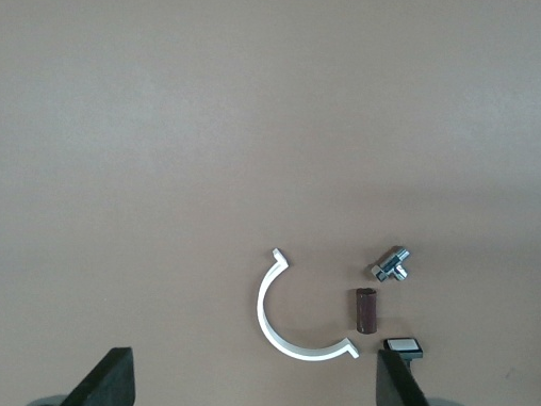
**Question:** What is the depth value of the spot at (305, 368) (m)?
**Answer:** approx. 0.623 m

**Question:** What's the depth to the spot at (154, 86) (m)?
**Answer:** approx. 0.579 m

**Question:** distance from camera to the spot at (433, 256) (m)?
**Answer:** approx. 0.597 m

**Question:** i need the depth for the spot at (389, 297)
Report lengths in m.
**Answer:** approx. 0.606 m

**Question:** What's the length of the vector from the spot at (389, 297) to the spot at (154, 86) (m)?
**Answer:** approx. 0.453 m

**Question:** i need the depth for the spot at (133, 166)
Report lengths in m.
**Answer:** approx. 0.593 m

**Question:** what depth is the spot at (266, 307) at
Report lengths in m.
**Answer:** approx. 0.613 m

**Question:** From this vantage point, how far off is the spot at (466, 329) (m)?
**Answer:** approx. 0.610 m

